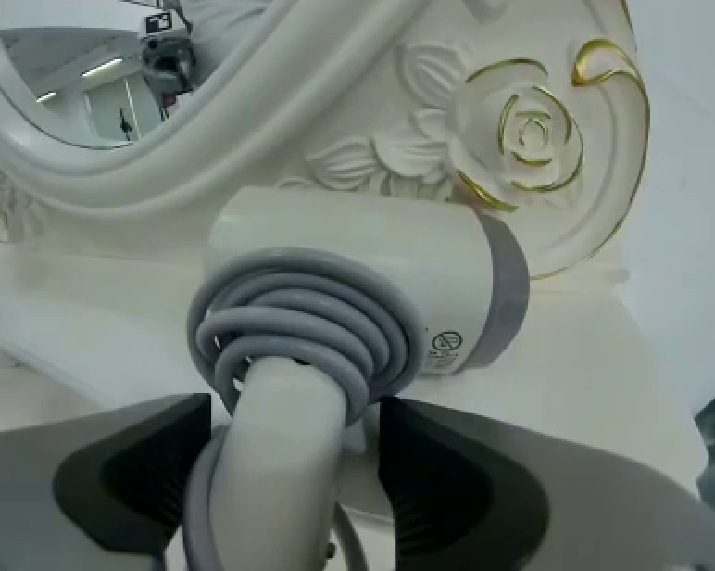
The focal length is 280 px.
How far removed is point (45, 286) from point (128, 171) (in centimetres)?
16.7

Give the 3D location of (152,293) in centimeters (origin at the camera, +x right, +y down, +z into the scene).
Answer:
(-15.2, 0.8, 17.4)

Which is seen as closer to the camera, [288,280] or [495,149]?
[288,280]

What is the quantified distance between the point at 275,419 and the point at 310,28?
0.523 feet

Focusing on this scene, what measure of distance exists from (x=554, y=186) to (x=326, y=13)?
0.15 meters

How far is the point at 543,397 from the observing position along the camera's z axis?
0.14 metres

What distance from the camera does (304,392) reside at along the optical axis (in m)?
0.07

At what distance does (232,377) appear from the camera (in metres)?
0.08

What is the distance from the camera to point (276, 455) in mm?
65

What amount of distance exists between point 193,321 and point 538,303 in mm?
200

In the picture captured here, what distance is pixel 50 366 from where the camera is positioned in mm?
120

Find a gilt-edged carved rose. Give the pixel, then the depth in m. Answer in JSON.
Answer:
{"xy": [528, 134], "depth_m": 0.128}

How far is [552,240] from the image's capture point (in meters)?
0.16

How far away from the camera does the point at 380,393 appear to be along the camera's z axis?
0.10m

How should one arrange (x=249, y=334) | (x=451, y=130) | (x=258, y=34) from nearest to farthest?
(x=249, y=334), (x=258, y=34), (x=451, y=130)

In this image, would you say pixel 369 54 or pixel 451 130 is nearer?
pixel 369 54

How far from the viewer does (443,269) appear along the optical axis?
9.2 cm

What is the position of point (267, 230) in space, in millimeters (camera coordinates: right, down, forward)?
(-28, -17, 83)

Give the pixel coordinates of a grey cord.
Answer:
(306, 329)
